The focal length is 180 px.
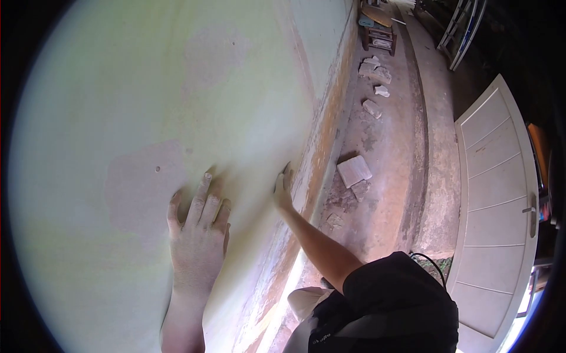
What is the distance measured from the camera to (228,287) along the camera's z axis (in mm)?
434

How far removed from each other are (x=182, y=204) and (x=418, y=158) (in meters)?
1.818

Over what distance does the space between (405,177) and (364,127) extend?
23.11 inches

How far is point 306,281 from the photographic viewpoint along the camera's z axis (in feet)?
4.178

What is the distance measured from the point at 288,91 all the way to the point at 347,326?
0.561 meters

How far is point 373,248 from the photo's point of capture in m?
1.233

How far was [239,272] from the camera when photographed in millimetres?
475

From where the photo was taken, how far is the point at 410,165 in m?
1.346

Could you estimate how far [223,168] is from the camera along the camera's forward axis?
0.992 feet

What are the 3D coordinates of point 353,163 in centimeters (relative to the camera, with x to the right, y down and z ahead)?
(52.1, -14.7, 135.3)

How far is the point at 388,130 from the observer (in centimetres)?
146.7

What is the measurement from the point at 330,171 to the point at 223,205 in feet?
4.207

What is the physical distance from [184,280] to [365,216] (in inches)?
53.06

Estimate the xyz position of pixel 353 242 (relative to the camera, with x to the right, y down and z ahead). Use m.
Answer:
(0.517, 0.473, 1.286)

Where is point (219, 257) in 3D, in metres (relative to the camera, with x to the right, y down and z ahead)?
(-0.099, 0.112, 0.239)

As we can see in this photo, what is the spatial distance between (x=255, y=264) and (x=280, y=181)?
0.300 m

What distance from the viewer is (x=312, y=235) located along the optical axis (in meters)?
0.461

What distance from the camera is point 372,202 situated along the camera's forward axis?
4.307 ft
